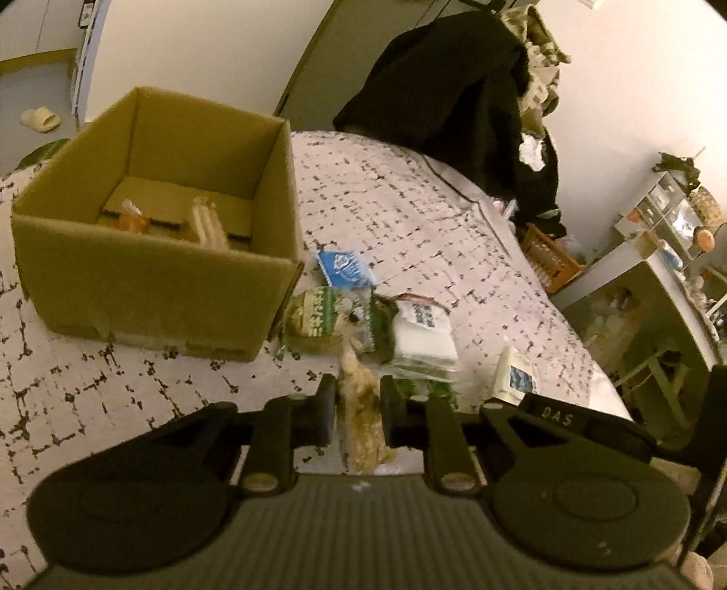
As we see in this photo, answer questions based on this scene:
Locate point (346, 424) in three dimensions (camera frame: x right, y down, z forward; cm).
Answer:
(-0.5, 4.8, 12.8)

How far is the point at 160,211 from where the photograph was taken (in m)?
0.253

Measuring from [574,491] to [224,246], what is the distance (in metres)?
0.230

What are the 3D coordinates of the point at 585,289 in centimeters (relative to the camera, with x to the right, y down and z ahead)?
(46.4, -2.7, 58.3)

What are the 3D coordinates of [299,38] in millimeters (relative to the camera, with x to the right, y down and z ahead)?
(-260, -1149, 1118)

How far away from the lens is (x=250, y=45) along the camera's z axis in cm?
101.0

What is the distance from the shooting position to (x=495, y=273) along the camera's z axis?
46.8 cm

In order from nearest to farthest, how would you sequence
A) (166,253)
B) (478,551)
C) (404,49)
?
(478,551), (166,253), (404,49)

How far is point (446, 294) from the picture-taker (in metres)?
0.378

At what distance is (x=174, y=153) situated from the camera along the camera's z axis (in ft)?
0.854

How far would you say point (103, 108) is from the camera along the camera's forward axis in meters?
0.792

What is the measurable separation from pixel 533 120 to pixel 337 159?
1.531 ft

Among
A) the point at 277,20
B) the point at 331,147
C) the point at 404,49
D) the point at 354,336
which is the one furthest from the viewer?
the point at 277,20

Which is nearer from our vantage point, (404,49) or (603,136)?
(404,49)

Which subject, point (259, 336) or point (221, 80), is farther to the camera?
point (221, 80)

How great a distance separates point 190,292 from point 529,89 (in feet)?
2.302

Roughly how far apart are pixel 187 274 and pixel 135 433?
0.317ft

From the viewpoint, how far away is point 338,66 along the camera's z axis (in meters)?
1.149

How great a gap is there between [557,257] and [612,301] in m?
0.366

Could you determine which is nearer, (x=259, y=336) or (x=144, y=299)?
(x=144, y=299)

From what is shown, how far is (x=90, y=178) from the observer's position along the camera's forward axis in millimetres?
174

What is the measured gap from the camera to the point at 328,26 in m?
1.103

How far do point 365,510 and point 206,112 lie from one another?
31.2 centimetres
